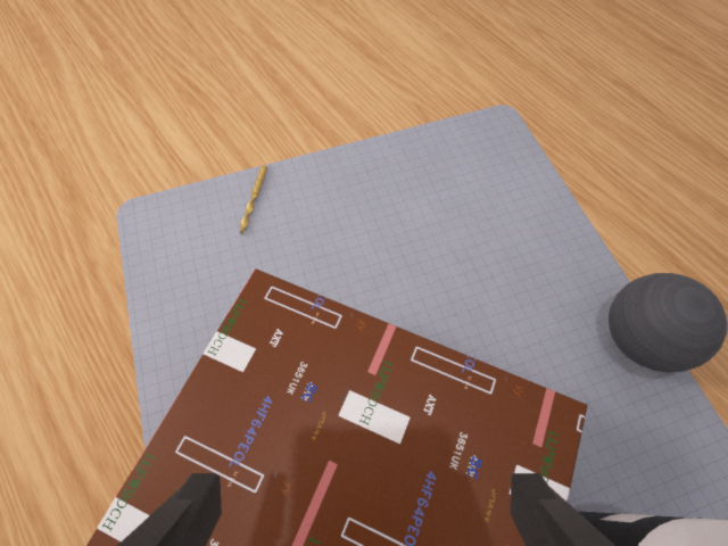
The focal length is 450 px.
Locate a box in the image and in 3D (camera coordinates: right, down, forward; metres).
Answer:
[348, 433], at (-0.007, 0.077, 0.217)

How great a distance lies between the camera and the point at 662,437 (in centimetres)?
30.6

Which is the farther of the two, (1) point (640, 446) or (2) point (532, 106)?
(2) point (532, 106)

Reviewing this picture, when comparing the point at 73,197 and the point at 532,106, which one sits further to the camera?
the point at 532,106

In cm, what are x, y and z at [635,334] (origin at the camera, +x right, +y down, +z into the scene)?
(17.4, 4.0, 29.2)

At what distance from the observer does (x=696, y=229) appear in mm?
380

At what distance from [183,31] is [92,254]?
272mm

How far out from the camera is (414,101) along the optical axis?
442 mm

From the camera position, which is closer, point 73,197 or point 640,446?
point 640,446

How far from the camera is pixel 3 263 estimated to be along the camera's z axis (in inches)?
14.18

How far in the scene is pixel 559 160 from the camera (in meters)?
0.411

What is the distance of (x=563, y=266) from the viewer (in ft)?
1.191

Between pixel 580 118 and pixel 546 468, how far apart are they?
348 mm

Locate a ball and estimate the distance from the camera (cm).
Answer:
[668, 322], 27.9 cm

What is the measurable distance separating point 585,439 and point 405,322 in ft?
0.471

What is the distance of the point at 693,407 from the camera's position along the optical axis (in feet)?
1.034

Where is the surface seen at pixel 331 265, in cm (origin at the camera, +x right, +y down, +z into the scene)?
(-2.6, -0.6, 36.2)

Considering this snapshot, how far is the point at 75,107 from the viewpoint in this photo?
17.11 inches

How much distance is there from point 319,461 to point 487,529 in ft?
0.262
